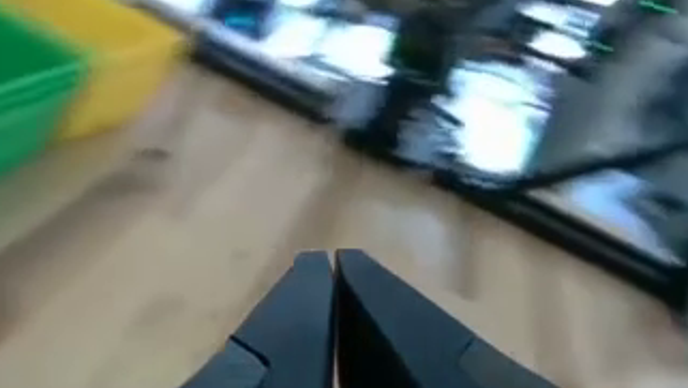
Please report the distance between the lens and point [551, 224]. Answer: 815 millimeters or so.
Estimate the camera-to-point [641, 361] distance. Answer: The depth is 653 millimeters.
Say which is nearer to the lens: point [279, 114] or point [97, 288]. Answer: Point [97, 288] is nearer the lens.
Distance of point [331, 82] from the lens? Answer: I'd estimate 873 millimeters.
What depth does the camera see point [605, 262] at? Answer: Point [605, 262] sits about 821 millimeters away.
